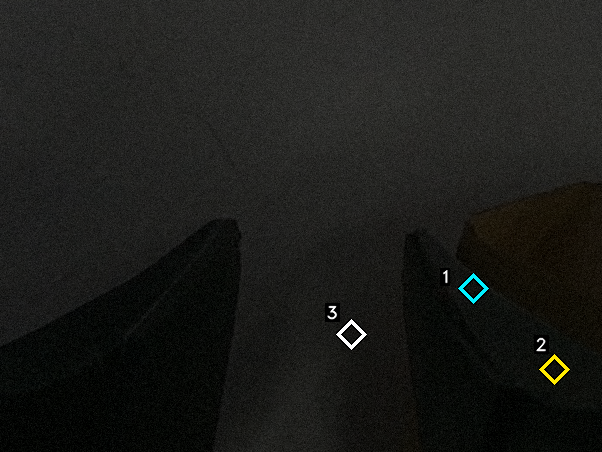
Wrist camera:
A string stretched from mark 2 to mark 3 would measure eleven centimetres.
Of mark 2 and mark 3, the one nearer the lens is mark 2.
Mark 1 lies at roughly ten centimetres from the camera.
